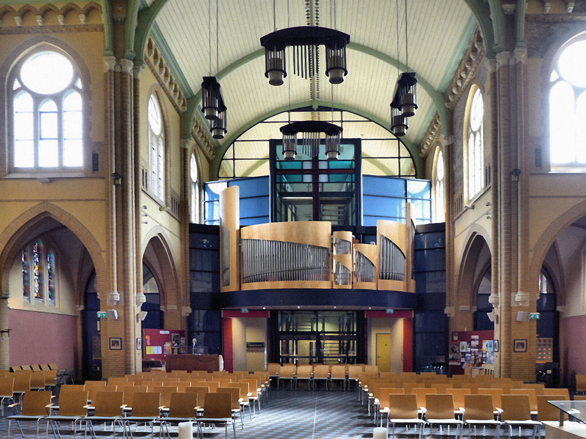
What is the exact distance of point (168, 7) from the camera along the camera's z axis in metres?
21.5

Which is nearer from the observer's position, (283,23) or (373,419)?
(373,419)

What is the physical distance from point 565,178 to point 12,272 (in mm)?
16847

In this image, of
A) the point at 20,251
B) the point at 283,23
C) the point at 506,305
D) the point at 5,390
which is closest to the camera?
the point at 5,390

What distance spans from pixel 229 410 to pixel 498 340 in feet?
31.9

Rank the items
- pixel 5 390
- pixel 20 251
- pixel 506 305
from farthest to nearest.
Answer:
1. pixel 20 251
2. pixel 506 305
3. pixel 5 390

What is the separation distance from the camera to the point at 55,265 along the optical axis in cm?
2523

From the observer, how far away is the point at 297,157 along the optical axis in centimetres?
2861

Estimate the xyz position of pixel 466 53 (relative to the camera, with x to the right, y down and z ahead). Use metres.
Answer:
(5.56, -5.30, 22.05)

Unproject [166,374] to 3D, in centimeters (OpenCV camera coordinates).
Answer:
(-318, 390, 1732)

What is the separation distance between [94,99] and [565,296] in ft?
58.1

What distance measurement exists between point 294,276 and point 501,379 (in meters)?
9.67

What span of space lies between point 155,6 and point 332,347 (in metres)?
16.0

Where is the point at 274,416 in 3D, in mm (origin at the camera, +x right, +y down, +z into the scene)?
(-414, 4328, 15134)

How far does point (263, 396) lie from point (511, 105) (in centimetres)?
1063

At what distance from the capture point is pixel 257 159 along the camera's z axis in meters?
32.8

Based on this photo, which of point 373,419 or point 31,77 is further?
point 31,77

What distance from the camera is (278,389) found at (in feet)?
75.1

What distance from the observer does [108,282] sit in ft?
62.3

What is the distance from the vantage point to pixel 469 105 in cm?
2314

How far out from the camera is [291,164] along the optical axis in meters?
28.5

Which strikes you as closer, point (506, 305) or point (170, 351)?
point (506, 305)

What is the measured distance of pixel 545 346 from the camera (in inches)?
1002
